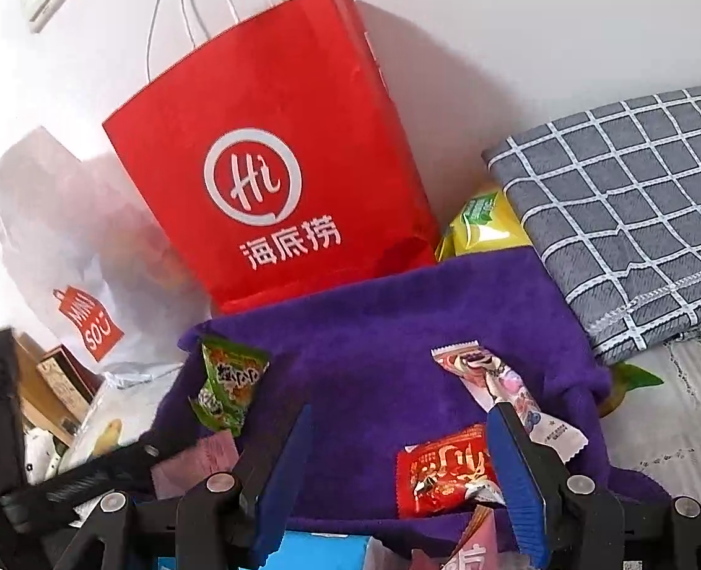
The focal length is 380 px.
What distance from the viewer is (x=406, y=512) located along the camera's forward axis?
6.79 inches

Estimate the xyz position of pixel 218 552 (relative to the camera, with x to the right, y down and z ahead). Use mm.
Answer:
(-26, 47, 53)

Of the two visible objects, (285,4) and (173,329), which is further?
(173,329)

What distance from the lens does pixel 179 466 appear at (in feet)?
0.730

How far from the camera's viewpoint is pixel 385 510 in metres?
0.188

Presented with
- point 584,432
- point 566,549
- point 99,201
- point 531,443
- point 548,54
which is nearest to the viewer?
point 566,549

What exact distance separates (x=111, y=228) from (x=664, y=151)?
1.777 ft

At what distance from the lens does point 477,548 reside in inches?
4.43

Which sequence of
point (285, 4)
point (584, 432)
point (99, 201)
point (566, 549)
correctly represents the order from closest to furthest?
point (566, 549), point (584, 432), point (285, 4), point (99, 201)

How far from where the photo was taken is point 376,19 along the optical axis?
0.953 ft

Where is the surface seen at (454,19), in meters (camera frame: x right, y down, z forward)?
(0.086, -0.247, 0.280)

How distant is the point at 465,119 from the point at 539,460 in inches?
13.36

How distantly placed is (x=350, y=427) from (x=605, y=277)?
0.652 ft

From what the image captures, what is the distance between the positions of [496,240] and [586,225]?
7.6 cm

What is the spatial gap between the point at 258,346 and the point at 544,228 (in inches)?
10.87

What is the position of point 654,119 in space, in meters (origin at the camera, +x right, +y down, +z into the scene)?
(0.280, -0.167, 0.252)

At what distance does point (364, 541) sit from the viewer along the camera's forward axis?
0.427ft

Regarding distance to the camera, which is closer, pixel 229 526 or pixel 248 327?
pixel 229 526

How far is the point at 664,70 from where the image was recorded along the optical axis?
251 mm

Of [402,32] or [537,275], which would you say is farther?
[402,32]

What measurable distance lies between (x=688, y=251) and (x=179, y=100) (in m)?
0.397

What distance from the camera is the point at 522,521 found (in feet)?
0.222

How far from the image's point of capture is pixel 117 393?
43.6cm
